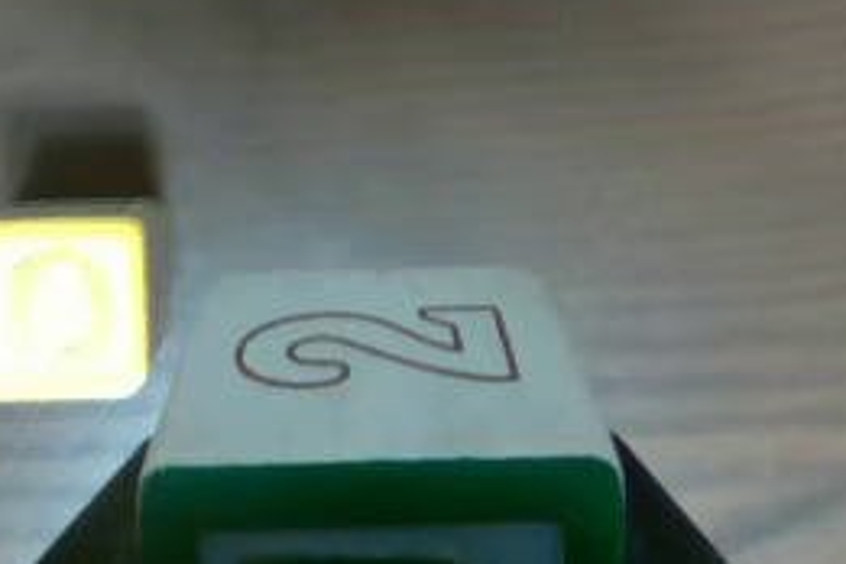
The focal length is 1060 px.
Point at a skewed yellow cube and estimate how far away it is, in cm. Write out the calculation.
Position in the image: (50, 267)
Endpoints: (58, 215), (58, 400)
Apparent span = 400 − 215 = 185 px
Real span ≈ 3.1 cm
Depth = focal length × real span ÷ apparent span = 1060 × 3.1 ÷ 185 = 17.8 cm
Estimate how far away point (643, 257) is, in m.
0.21
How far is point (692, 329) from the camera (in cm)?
21.7
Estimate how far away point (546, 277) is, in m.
0.21
